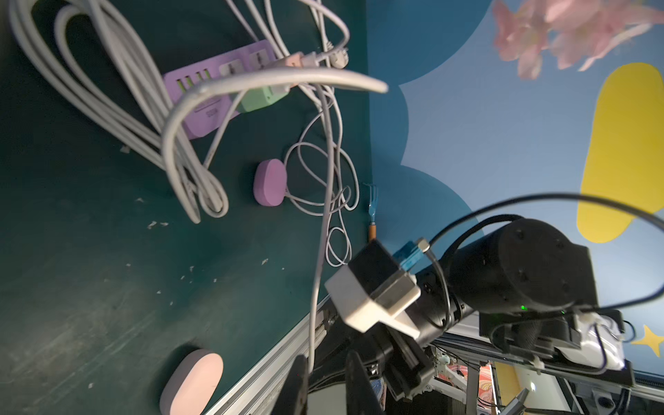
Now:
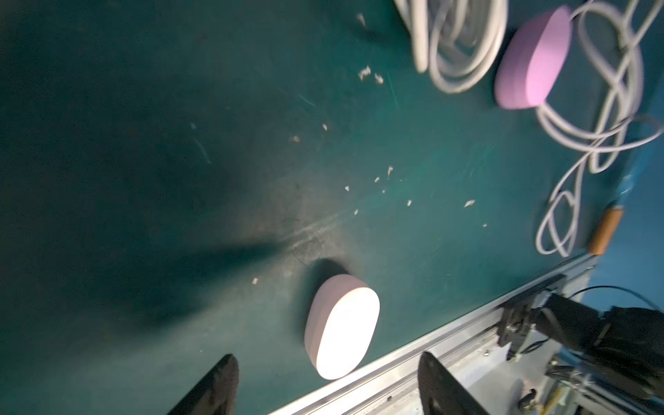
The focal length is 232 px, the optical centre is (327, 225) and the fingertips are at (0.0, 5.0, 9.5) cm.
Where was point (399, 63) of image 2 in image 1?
[177, 210]
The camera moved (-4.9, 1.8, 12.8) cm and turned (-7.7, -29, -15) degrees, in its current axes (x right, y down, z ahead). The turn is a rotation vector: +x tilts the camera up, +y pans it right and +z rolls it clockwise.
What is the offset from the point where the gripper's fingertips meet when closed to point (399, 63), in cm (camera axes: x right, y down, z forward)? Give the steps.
Same point in image 1: (177, 210)
Lens distortion: small, but non-square pixels can throw off triangulation
Depth ~ 13.2 cm
Right of the camera ~ 4.1 cm
Down from the camera ~ -8.6 cm
Offset = (right, down, depth) - fingertips = (4.1, -8.6, 13.2) - (0.0, 5.0, 9.5) = (4.1, -13.6, 3.7) cm
Between the fingers? no
